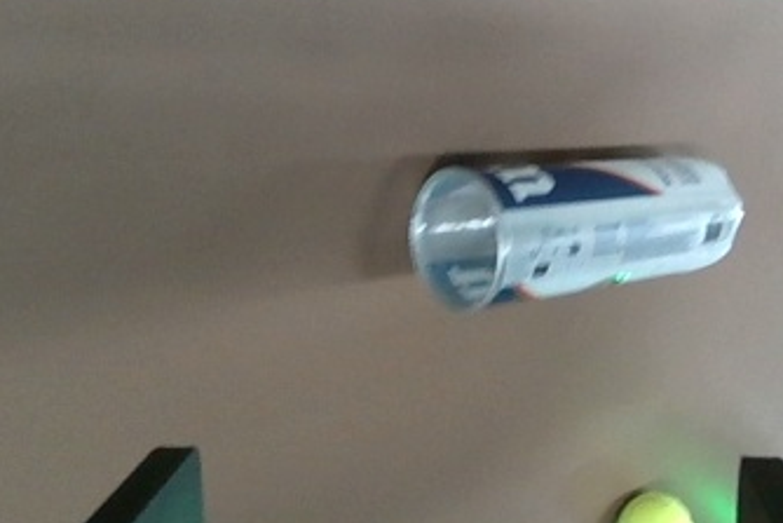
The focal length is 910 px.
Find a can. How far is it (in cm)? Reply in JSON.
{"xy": [512, 233], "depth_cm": 45.6}
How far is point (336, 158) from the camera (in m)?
0.451
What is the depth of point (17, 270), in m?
0.374
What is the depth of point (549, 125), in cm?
54.0
